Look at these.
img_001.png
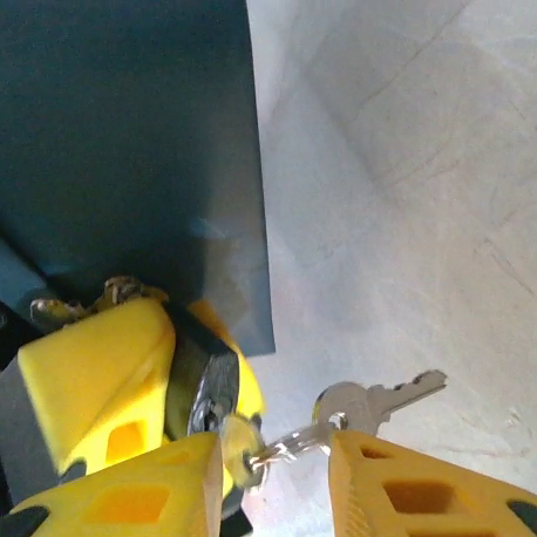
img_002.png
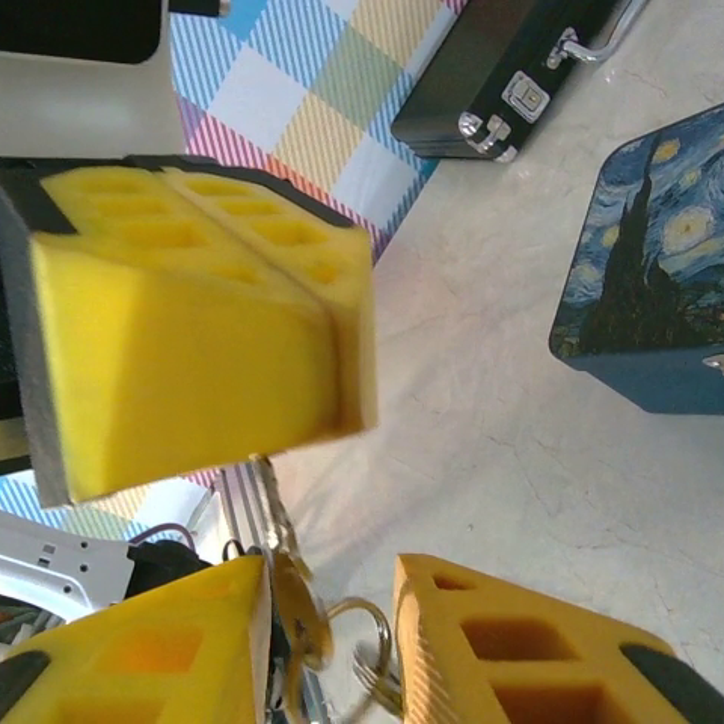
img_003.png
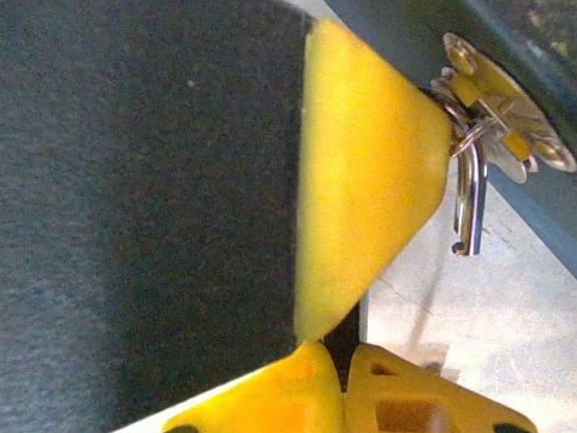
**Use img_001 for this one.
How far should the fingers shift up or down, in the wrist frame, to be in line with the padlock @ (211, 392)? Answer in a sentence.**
Go 0.005 m up.

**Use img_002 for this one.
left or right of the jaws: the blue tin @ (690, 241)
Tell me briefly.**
Right, I think.

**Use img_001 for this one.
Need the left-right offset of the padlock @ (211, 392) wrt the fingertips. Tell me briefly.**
Approximately 0.014 m left.

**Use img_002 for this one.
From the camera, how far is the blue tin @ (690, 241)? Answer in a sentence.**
It's 0.252 m away.

